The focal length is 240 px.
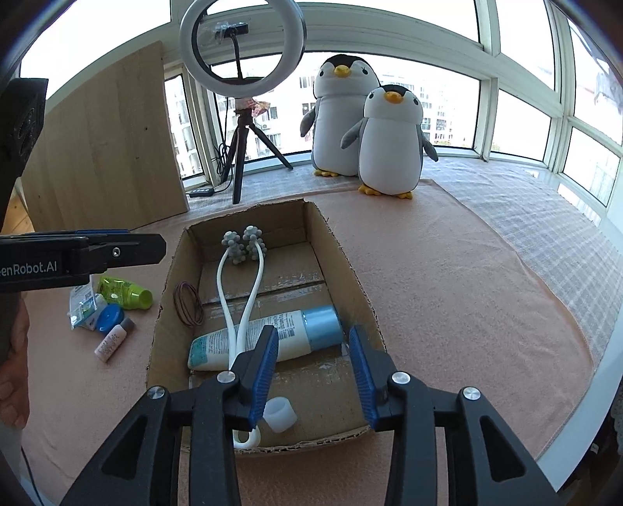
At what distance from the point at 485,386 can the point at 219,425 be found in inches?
9.01

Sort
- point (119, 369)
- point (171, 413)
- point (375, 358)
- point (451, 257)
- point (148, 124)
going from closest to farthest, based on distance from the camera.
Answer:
point (171, 413), point (375, 358), point (119, 369), point (451, 257), point (148, 124)

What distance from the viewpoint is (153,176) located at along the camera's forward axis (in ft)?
1.284

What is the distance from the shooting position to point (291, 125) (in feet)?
1.752

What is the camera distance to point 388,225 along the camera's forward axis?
0.353 metres

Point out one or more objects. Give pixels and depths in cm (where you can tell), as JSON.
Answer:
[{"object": "small white ring", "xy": [278, 415]}, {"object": "wooden board", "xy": [105, 148]}, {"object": "open cardboard box", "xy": [348, 271], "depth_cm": 20.4}, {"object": "white packet", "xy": [82, 308]}, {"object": "green tube", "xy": [123, 292], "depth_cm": 26.5}, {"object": "blue cap", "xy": [322, 327], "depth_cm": 19.4}]

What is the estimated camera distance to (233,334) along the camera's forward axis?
185mm

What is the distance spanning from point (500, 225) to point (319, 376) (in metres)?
0.420

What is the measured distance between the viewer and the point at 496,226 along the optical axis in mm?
345

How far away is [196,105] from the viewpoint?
388 mm

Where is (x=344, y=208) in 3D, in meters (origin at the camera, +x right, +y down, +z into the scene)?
(0.054, -0.105, 0.398)

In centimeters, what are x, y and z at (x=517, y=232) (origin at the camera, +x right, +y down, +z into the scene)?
(38.9, -7.1, 33.0)

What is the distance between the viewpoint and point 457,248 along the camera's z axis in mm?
305

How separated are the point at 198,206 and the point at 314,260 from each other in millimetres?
323

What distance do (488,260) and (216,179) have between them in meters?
0.584

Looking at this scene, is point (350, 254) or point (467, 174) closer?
point (350, 254)

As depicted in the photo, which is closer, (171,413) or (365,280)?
(171,413)

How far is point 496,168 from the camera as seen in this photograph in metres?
0.596
